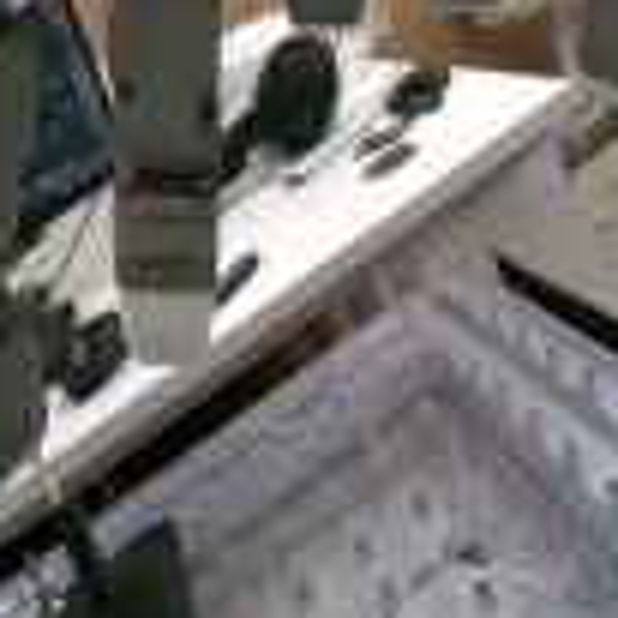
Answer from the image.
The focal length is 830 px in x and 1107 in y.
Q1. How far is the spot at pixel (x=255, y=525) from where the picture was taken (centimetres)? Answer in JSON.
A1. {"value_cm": 34.8}

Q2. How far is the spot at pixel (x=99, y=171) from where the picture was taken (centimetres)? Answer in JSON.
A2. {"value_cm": 99.0}

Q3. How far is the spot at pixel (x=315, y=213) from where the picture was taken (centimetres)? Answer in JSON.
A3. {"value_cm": 83.3}

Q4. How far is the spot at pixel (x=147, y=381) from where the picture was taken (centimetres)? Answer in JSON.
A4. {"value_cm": 71.5}

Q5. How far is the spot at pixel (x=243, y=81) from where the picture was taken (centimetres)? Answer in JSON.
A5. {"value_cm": 109.5}

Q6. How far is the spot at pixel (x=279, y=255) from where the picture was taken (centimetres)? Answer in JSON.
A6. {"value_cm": 79.3}

